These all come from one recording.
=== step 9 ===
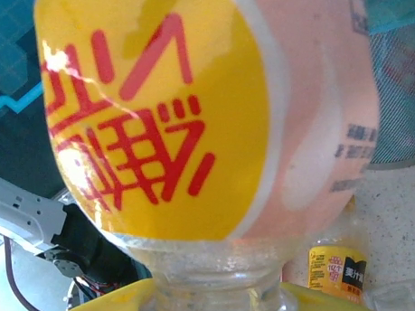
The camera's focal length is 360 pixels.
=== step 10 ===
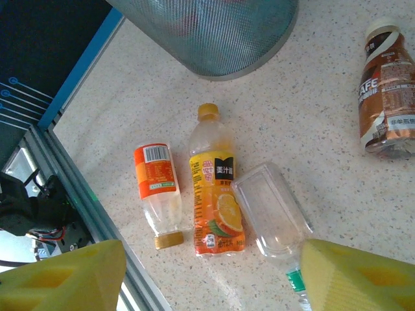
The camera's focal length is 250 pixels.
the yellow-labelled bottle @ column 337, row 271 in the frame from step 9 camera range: 0.348 meters
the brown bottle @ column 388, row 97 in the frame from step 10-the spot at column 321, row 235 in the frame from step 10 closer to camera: The brown bottle @ column 388, row 97 in the frame from step 10
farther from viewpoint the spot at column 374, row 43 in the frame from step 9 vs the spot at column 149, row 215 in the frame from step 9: The spot at column 374, row 43 in the frame from step 9
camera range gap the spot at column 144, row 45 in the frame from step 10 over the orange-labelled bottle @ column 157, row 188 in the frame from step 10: 0.182 meters
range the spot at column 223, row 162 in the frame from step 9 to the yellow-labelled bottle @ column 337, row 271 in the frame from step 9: 0.343 meters
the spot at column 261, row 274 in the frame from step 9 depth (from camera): 0.062 meters
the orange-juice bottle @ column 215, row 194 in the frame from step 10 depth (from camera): 0.304 meters
